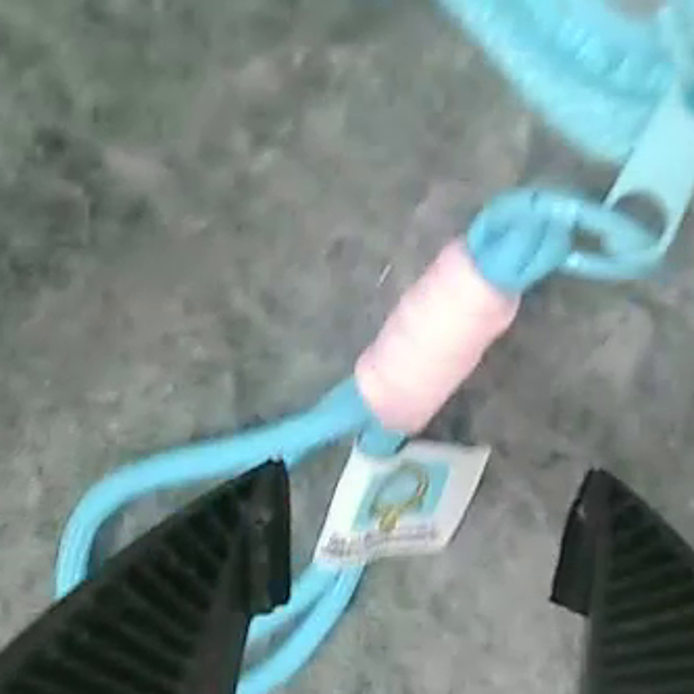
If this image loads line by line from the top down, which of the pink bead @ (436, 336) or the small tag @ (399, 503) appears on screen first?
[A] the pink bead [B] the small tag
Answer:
[A]
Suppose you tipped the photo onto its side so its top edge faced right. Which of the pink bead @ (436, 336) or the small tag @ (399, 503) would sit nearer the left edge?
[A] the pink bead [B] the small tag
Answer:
[B]
